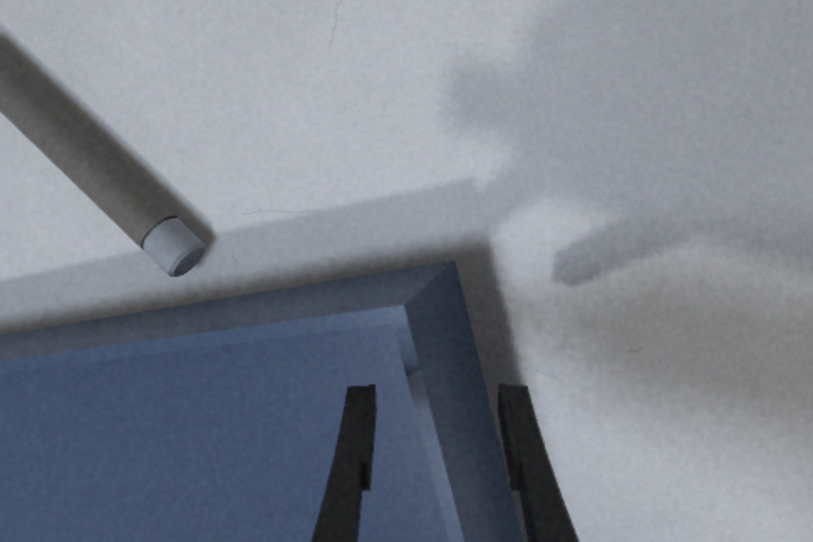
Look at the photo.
[request] Please give the horizontal and the vertical move that line up the jaws with the marker.
[reply] 10.5 cm left and 2.9 cm up.
[request] hmm, the point at x=232, y=235... left of my hand or right?
[reply] Left, judging by the image.
[request] If the end effector should aim straight at the point at x=196, y=36, what in-plane move is needed?
[reply] Roughly 6.4 cm left and 5.9 cm up.
[request] By how much, and which way, is the point at x=89, y=250 off to the side of the gripper?
[reply] 11.0 cm left, more or less.
